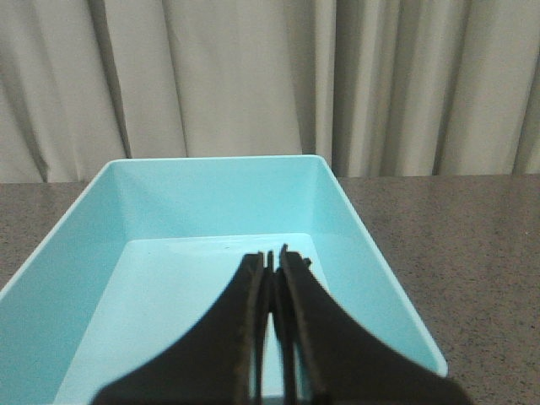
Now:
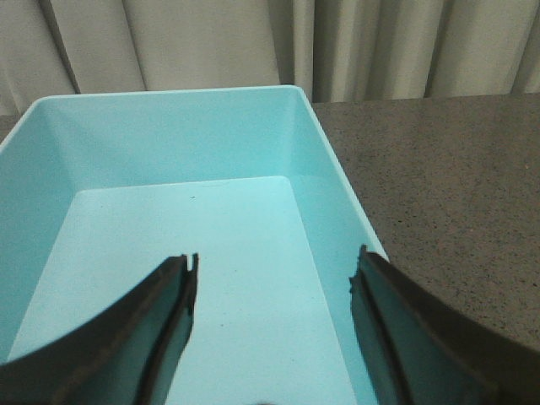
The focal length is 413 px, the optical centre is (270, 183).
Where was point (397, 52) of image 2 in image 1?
[405, 136]
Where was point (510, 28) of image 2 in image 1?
[503, 116]
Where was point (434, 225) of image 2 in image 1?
[441, 277]
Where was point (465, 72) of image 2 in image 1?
[467, 153]
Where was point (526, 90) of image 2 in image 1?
[526, 171]
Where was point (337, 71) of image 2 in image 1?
[353, 150]
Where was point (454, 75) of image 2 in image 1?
[458, 156]
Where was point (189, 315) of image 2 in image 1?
on the gripper
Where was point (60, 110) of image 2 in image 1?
[126, 171]
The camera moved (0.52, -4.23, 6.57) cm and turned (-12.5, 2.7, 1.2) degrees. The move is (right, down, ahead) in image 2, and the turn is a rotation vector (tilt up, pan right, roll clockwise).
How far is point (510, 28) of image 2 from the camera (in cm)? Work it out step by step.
Match in image 1: (503, 116)
Lens distortion: small
With the camera's turn undone = (503, 116) rotated by (12.5, -2.7, -1.2) degrees = (489, 17)
Shift in x = 489 - 510 = -21 px
Pixels from centre = 489 - 270 = 219 px
Depth = (focal length · move right - pixels from centre · move ahead) / shift = (413 · 0.52 - 219 · 6.57) / (-21) = (214.76 - 1438.83) / (-21) = -1224.07 / (-21) = 58.3 cm
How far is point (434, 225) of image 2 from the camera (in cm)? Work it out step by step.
Match in image 1: (441, 277)
Lens distortion: small
With the camera's turn undone = (441, 277) rotated by (12.5, -2.7, -1.2) degrees = (416, 181)
Shift in y = 181 - 225 = -44 px
Pixels from centre = 181 - 183 = -2 px
Depth = (focal length · move down - pixels from centre · move ahead) / shift = (413 · (-4.23) - (-2) · 6.57) / (-44) = (-1746.99 - (-13.14)) / (-44) = -1733.85 / (-44) = 39.4 cm
